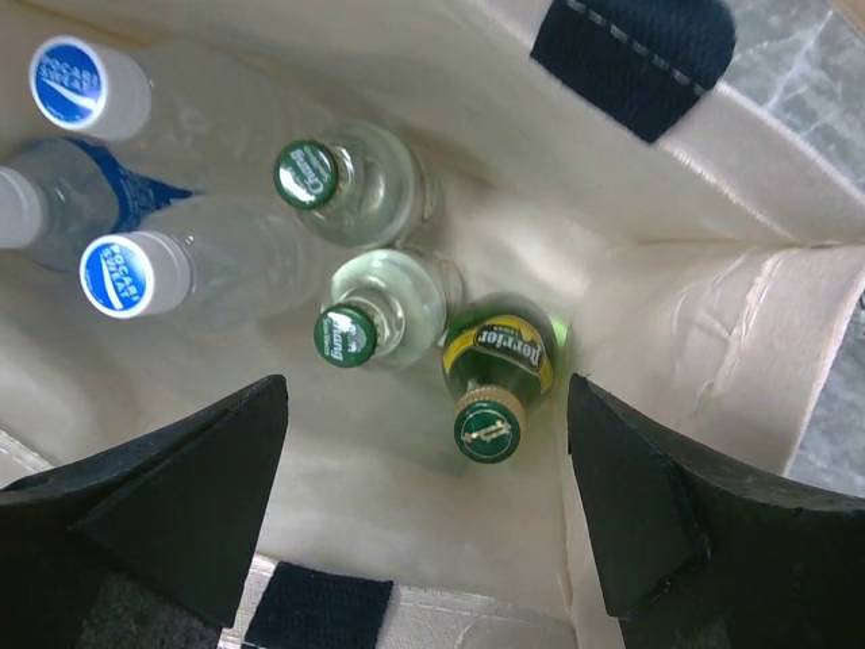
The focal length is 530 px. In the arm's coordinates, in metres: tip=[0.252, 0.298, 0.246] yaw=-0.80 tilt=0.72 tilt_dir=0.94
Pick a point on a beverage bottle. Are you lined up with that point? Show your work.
Beverage bottle: pixel (358, 188)
Where the gripper would land, going straight down: (475, 312)
Error right in the picture ≈ -0.049 m
Error up in the picture ≈ 0.063 m
Picture right, in the arm's axes = (cos(yaw), sin(yaw)) = (cos(-0.80), sin(-0.80)) = (0.697, -0.717)
Picture up, in the arm's axes = (-sin(yaw), cos(yaw)) = (0.717, 0.697)
Move = error right × picture right + error up × picture up = -0.049 × (0.697, -0.717) + 0.063 × (0.717, 0.697) = (0.011, 0.079) m
New position = tip + move = (0.252, 0.298) + (0.011, 0.079) = (0.263, 0.377) m
Distance to move = √(0.011² + 0.079²) = 0.080 m
Lined up (within 0.02 m)? 0.080 ≥ 0.02, so no
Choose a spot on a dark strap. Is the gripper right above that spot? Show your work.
Dark strap: pixel (641, 60)
Where the gripper would land, going straight down: (475, 312)
Error right in the picture ≈ 0.051 m
Error up in the picture ≈ 0.080 m
Picture right, in the arm's axes = (cos(yaw), sin(yaw)) = (cos(-0.80), sin(-0.80)) = (0.697, -0.717)
Picture up, in the arm's axes = (-sin(yaw), cos(yaw)) = (0.717, 0.697)
Move = error right × picture right + error up × picture up = 0.051 × (0.697, -0.717) + 0.080 × (0.717, 0.697) = (0.093, 0.019) m
New position = tip + move = (0.252, 0.298) + (0.093, 0.019) = (0.345, 0.317) m
Distance to move = √(0.093² + 0.019²) = 0.095 m
Lined up (within 0.02 m)? 0.095 ≥ 0.02, so no
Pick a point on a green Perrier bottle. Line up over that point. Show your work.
Green Perrier bottle: pixel (500, 357)
Where the gripper would land, going straight down: (475, 312)
Error right in the picture ≈ 0.016 m
Error up in the picture ≈ -0.014 m
Picture right, in the arm's axes = (cos(yaw), sin(yaw)) = (cos(-0.80), sin(-0.80)) = (0.697, -0.717)
Picture up, in the arm's axes = (-sin(yaw), cos(yaw)) = (0.717, 0.697)
Move = error right × picture right + error up × picture up = 0.016 × (0.697, -0.717) + (-0.014) × (0.717, 0.697) = (0.001, -0.021) m
New position = tip + move = (0.252, 0.298) + (0.001, -0.021) = (0.253, 0.277) m
Distance to move = √(0.001² + (-0.021)²) = 0.021 m
Lined up to begin with (within 0.02 m)? 0.021 ≥ 0.02, so no
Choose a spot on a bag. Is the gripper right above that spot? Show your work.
Bag: pixel (698, 257)
Where the gripper would land, going straight down: (475, 312)
Error right in the picture ≈ 0.087 m
Error up in the picture ≈ 0.034 m
Picture right, in the arm's axes = (cos(yaw), sin(yaw)) = (cos(-0.80), sin(-0.80)) = (0.697, -0.717)
Picture up, in the arm's axes = (-sin(yaw), cos(yaw)) = (0.717, 0.697)
Move = error right × picture right + error up × picture up = 0.087 × (0.697, -0.717) + 0.034 × (0.717, 0.697) = (0.085, -0.039) m
New position = tip + move = (0.252, 0.298) + (0.085, -0.039) = (0.337, 0.259) m
Distance to move = √(0.085² + (-0.039)²) = 0.094 m
Lined up (within 0.02 m)? 0.094 ≥ 0.02, so no
